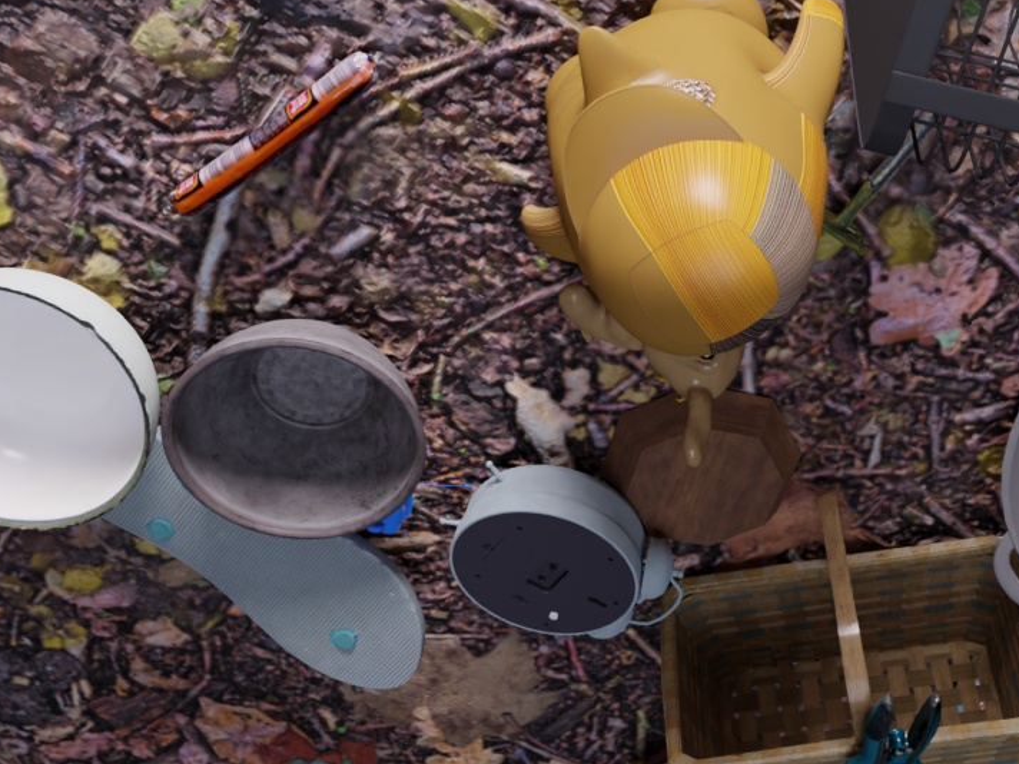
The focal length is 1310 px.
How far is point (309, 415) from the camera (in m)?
0.734
